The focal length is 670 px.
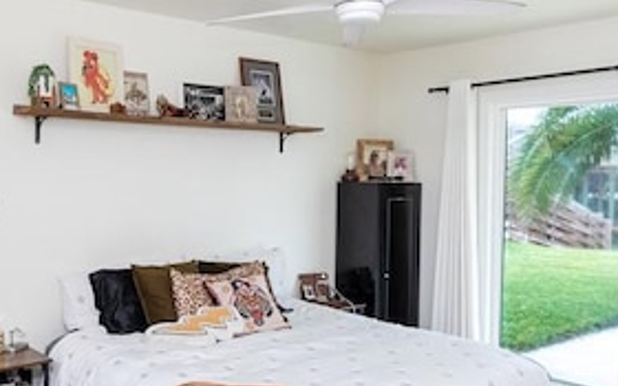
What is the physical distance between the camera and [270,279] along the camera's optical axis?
15.2 ft

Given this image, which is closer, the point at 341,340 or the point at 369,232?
the point at 341,340

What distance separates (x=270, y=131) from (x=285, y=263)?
98 cm

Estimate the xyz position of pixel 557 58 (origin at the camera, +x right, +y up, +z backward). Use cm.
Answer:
(163, 89, -487)

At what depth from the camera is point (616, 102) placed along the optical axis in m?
4.70

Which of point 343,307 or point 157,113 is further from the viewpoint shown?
point 343,307

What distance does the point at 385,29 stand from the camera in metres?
4.85

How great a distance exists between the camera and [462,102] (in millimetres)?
5115

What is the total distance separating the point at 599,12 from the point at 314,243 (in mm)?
2424

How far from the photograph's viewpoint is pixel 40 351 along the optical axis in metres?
3.56

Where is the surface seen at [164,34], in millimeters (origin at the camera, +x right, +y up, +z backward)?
(-948, 1017, -4344)

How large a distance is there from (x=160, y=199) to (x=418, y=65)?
8.06 feet

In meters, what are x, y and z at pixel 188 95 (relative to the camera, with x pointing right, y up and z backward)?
(-0.80, 0.63, -4.39)

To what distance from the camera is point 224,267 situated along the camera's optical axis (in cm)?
423

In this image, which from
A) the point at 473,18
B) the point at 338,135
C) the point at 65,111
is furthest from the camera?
the point at 338,135

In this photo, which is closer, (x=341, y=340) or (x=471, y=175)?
(x=341, y=340)

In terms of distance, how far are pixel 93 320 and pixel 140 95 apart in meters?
1.42

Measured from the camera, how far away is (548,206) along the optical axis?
5061mm

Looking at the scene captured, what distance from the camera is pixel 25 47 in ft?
12.1

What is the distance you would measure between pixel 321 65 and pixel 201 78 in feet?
3.81

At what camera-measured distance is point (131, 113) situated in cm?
397

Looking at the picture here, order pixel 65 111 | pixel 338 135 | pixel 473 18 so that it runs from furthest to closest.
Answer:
pixel 338 135
pixel 473 18
pixel 65 111

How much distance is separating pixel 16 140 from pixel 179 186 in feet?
3.74
